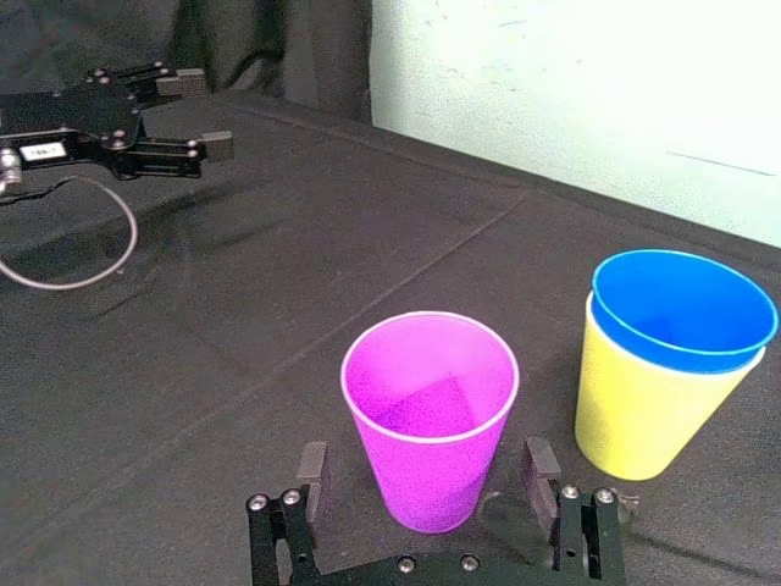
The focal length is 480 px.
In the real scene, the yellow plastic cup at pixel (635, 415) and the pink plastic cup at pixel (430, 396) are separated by 86 millimetres, point to point.
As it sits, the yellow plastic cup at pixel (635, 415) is 81 millimetres tall.
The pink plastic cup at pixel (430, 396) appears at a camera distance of 224 millimetres.
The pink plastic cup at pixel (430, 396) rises 83 millimetres from the table.
